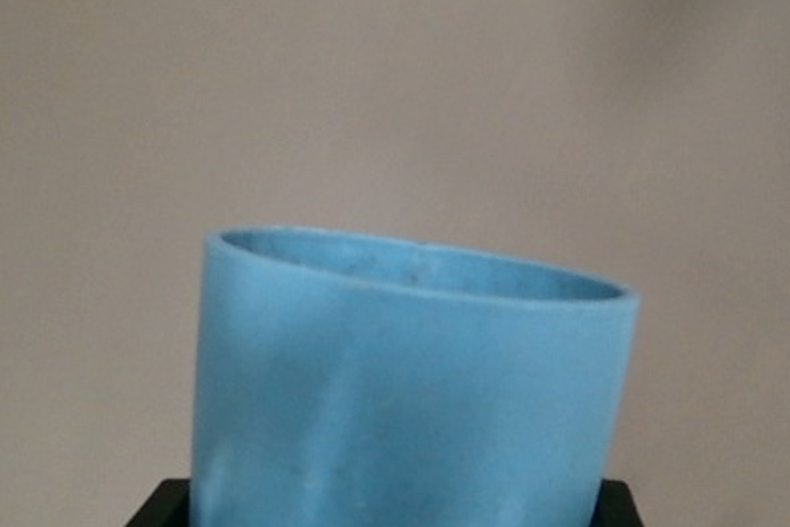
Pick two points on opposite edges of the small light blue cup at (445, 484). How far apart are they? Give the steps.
Real size: about 6.6 cm
Opposite edges: (193, 469), (596, 493)
Size in pixels = sqrt((596 - 193)^2 + (493 - 469)^2) = 404 px
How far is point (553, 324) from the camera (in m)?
0.110
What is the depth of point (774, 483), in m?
0.477
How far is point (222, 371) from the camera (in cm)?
11.7
